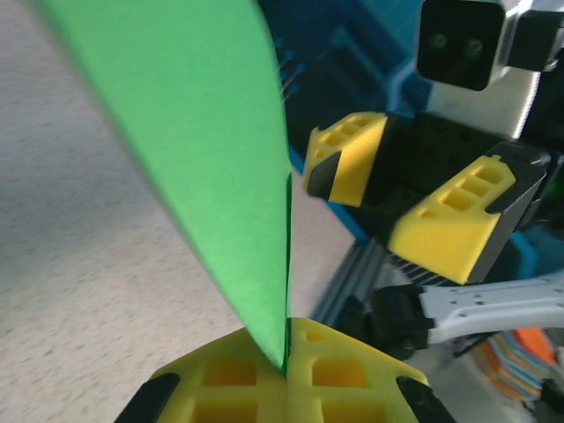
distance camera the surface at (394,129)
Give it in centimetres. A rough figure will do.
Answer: 20 centimetres
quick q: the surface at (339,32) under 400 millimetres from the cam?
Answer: No
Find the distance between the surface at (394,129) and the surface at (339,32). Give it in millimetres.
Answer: 559 millimetres
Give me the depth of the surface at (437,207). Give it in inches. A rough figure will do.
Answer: 5 inches
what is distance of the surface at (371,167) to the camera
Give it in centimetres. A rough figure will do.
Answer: 20 centimetres
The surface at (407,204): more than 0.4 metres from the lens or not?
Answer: No
